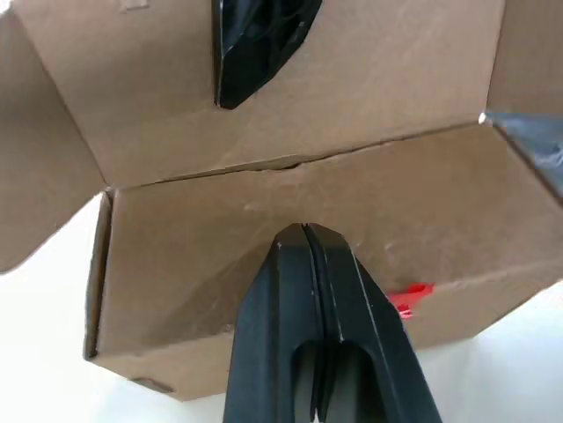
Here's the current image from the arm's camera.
Query: Which is at a greater distance from the camera, the surface at column 25, row 14 or the surface at column 512, row 55? Answer in a sentence.
Result: I'd go with the surface at column 512, row 55.
Query: what depth is the surface at column 50, row 54 at
Answer in a sentence.
Result: I'd say 0.092 m.
Query: Report the point-to-point distance between the surface at column 55, row 92 and the surface at column 202, row 249. Tell me briefly.
Result: About 0.062 m, straight-line.
Query: distance camera the surface at column 113, row 299
Tell me briefly.
Result: 0.092 m.
Query: Along the viewing direction, how far away is the surface at column 55, row 92? Answer in a sentence.
Result: Its depth is about 0.097 m.
